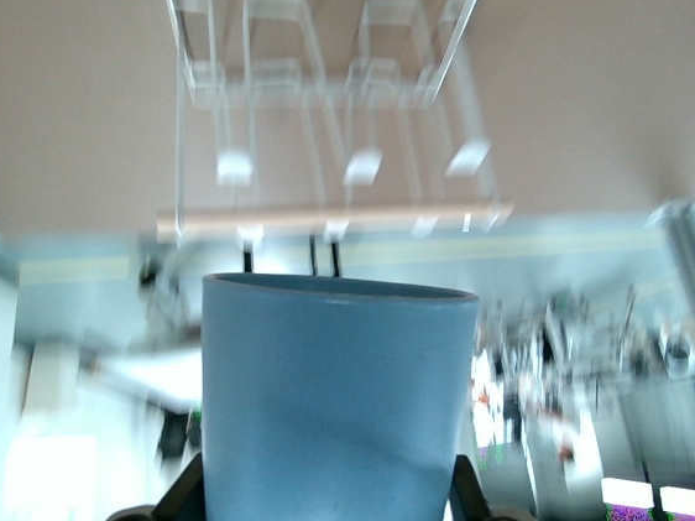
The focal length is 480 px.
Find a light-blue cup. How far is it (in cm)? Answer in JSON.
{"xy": [340, 420], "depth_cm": 10.9}
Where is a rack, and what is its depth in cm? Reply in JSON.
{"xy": [322, 74], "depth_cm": 43.0}
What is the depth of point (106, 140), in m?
0.484
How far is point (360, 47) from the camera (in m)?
0.407
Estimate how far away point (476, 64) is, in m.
0.449
